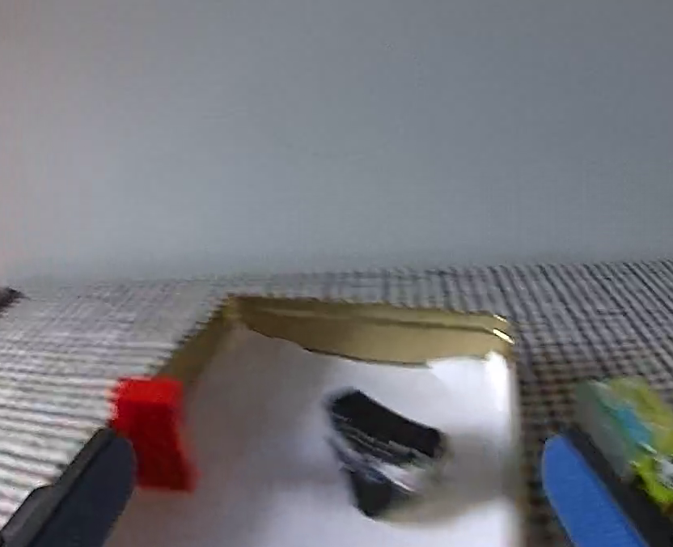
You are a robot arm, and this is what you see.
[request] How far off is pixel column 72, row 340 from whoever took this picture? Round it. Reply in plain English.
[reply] Seen from the camera, pixel column 72, row 340 lies at a depth of 16 inches.
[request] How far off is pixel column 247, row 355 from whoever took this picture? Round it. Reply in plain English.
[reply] Seen from the camera, pixel column 247, row 355 lies at a depth of 13 inches.
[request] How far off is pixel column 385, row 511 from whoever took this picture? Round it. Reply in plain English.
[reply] Seen from the camera, pixel column 385, row 511 lies at a depth of 8 inches.
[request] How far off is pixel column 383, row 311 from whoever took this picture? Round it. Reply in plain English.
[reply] Seen from the camera, pixel column 383, row 311 lies at a depth of 13 inches.
